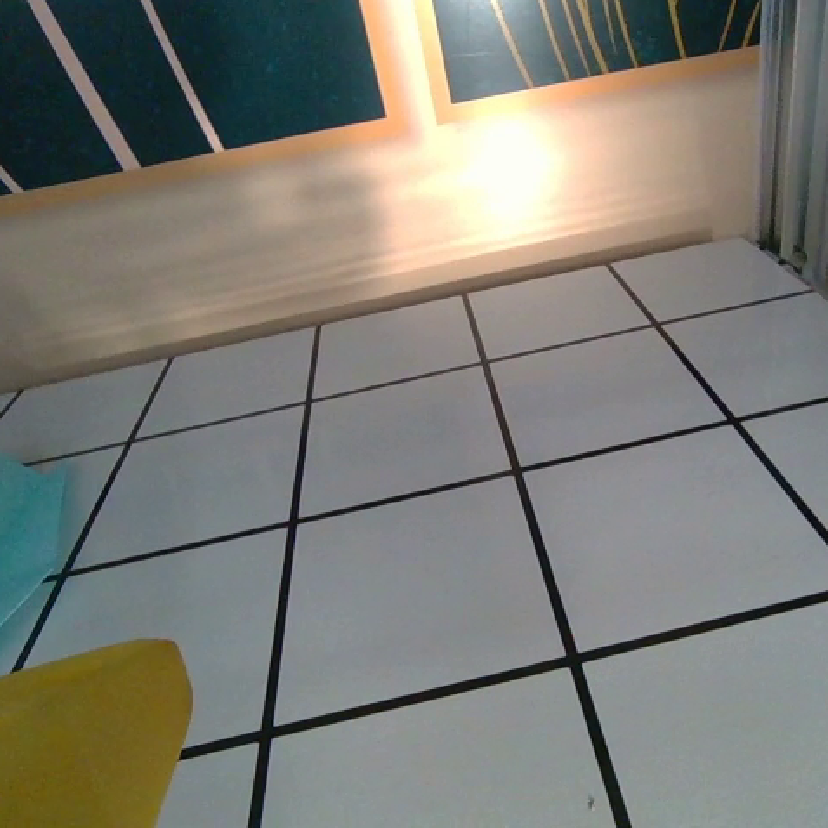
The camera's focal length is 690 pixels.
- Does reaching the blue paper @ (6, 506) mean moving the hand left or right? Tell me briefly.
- The blue paper @ (6, 506)? left.
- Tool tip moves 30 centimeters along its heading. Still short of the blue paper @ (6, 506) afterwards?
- No
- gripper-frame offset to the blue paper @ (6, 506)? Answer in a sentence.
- You'd move 24.4 centimeters to the left, 11.2 centimeters down and 20.6 centimeters forward.
